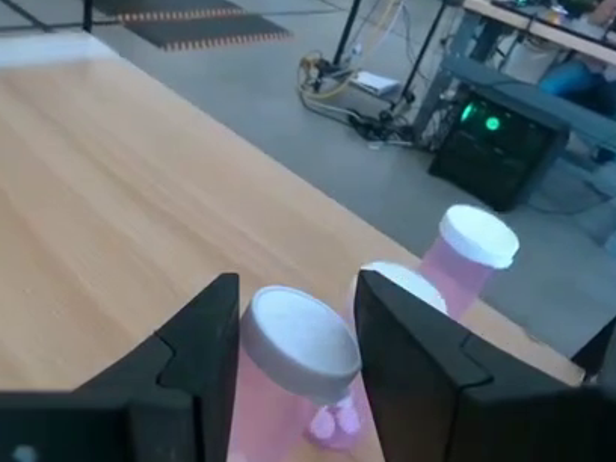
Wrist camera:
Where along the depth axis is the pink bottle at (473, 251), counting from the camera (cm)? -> 16.7
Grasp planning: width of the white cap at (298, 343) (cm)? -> 2.5
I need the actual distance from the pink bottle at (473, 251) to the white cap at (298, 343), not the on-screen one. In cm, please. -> 9.9
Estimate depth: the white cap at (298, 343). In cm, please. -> 9.6
